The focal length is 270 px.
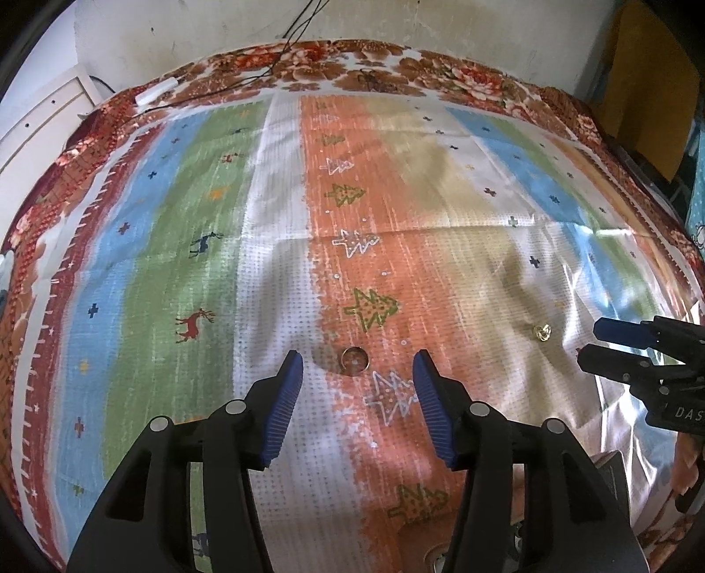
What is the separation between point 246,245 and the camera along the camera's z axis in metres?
0.228

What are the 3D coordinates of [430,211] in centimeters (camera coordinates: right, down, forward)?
(7.9, -8.6, 27.5)

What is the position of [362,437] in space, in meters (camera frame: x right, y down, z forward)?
(0.004, 0.092, 0.154)

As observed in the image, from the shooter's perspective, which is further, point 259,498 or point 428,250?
point 428,250

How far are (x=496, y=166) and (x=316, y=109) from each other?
0.323 metres

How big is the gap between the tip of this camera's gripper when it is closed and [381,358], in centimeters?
6.1

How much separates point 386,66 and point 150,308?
2.690 ft

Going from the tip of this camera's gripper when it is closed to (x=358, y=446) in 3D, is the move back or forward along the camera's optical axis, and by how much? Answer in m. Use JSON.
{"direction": "forward", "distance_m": 0.020}

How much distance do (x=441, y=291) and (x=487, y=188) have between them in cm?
19.4

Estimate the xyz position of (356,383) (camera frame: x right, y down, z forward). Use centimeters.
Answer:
(-0.1, 6.2, 17.5)

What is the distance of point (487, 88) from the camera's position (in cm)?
60.6

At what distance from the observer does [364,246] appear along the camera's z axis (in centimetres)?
24.2

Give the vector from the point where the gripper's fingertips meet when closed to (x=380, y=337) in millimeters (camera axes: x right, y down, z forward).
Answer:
(17, -1, 66)

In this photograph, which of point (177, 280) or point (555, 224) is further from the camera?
point (555, 224)

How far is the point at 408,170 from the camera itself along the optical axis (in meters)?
0.315

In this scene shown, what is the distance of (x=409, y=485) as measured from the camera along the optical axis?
139mm

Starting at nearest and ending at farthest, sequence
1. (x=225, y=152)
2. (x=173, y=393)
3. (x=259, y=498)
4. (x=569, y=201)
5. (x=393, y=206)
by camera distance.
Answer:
(x=259, y=498)
(x=173, y=393)
(x=393, y=206)
(x=225, y=152)
(x=569, y=201)

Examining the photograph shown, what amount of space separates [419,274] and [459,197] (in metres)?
0.134

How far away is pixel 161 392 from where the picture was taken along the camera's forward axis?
0.487 feet

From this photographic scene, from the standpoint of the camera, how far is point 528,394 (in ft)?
0.576

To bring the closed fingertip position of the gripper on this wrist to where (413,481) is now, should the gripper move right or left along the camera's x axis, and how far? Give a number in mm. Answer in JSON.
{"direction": "right", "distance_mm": 37}

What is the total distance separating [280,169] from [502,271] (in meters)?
0.277

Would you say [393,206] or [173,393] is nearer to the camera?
[173,393]

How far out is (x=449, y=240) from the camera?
25.5cm

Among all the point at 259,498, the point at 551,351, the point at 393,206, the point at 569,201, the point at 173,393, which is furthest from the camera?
the point at 569,201

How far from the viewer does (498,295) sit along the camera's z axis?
0.740ft

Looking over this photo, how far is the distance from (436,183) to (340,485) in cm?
32.2
